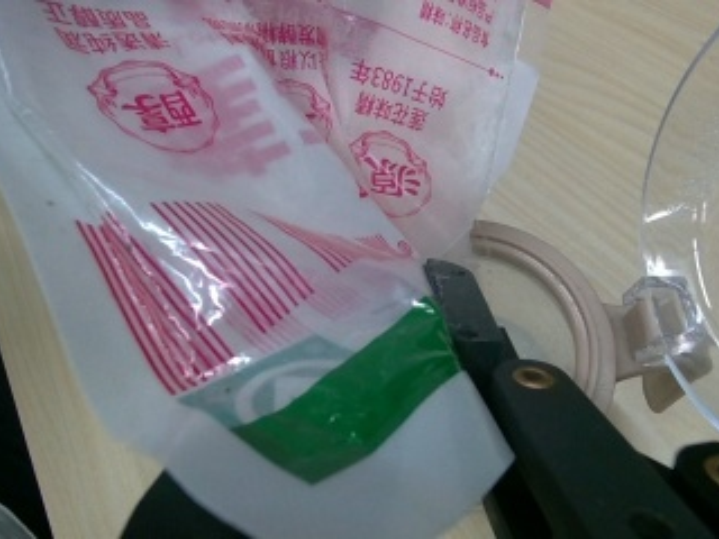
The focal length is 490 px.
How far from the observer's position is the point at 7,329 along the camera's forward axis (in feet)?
0.927

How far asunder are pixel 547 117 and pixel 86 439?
29.6 cm

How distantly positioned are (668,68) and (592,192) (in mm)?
99

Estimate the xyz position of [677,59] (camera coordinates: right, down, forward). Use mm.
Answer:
(184, -122, 273)

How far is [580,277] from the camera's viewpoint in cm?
13.3

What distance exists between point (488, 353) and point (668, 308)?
2.28 inches

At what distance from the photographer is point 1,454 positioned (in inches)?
12.78

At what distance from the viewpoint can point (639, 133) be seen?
0.256m

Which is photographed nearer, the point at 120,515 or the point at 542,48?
the point at 120,515

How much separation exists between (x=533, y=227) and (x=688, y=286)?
0.446 feet

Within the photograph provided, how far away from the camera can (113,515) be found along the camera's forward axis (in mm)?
222

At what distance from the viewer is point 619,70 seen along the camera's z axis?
0.278 m

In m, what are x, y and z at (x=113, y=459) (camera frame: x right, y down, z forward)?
(-0.116, 0.090, 0.234)

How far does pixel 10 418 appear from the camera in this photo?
336mm

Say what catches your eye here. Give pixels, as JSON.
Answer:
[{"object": "bag", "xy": [243, 225]}]

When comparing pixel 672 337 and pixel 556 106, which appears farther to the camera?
pixel 556 106

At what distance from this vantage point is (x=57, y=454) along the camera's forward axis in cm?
24.1

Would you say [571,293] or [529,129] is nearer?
[571,293]
